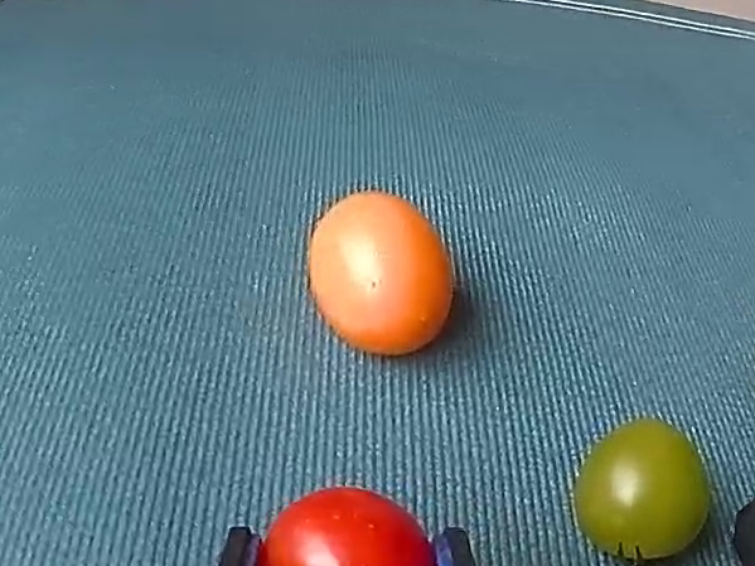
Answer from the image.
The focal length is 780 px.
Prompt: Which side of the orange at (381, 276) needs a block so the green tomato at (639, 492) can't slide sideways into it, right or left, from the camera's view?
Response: Right

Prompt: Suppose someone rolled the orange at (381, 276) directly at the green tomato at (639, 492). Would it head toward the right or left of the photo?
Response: Right

